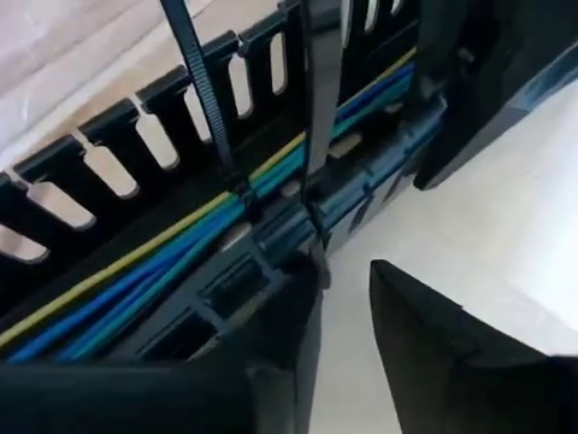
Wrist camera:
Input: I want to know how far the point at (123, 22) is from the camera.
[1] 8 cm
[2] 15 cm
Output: 2
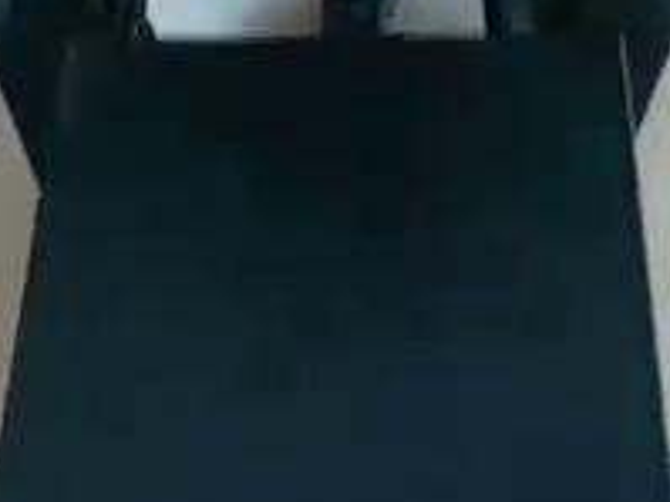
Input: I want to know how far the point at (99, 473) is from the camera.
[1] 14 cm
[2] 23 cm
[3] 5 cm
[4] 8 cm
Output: 4
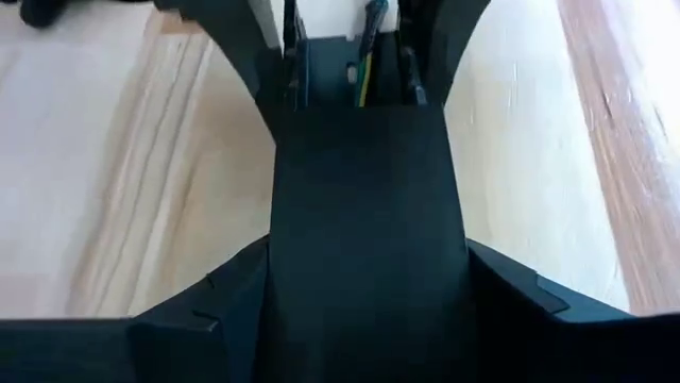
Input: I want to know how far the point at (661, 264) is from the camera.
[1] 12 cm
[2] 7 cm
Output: 1
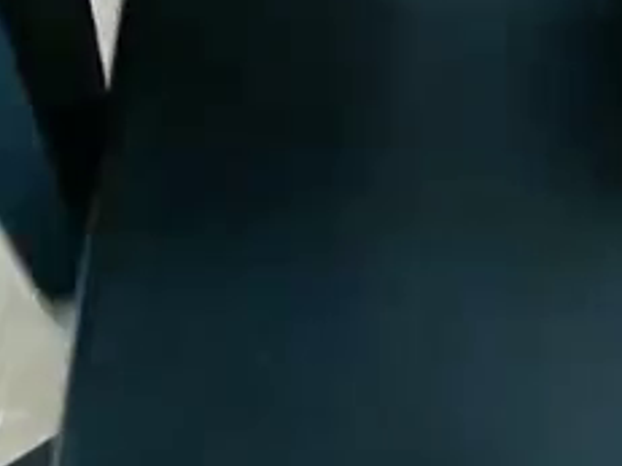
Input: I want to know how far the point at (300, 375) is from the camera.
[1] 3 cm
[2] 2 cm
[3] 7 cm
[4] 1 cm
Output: 3
